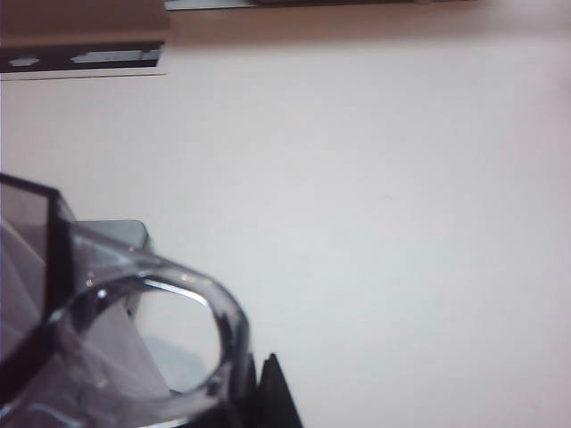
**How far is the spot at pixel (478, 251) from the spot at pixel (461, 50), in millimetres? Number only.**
286

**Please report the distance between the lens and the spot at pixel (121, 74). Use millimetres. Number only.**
433

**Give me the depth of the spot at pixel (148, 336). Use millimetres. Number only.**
236

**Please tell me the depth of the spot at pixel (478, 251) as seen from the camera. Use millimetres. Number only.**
272

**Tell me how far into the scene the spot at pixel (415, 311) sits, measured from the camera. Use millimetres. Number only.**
243

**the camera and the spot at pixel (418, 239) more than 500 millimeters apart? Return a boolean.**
false

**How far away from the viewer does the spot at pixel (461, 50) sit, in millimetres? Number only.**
457

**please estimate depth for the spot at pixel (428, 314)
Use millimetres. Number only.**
241

